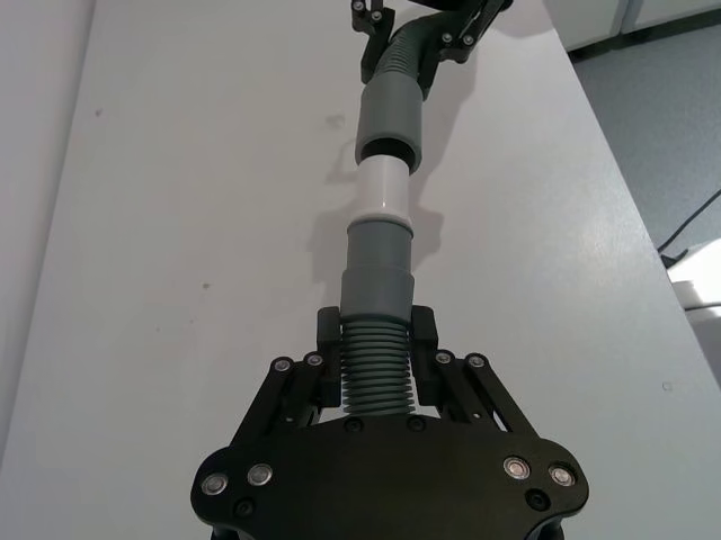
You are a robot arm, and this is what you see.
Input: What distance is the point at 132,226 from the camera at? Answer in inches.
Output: about 13.9 inches
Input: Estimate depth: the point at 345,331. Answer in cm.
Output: about 15.0 centimetres
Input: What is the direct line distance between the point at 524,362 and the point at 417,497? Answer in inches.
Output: about 7.0 inches
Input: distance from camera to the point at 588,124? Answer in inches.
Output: about 12.0 inches
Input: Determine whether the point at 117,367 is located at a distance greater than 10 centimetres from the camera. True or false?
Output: true
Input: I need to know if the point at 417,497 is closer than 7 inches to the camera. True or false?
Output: true
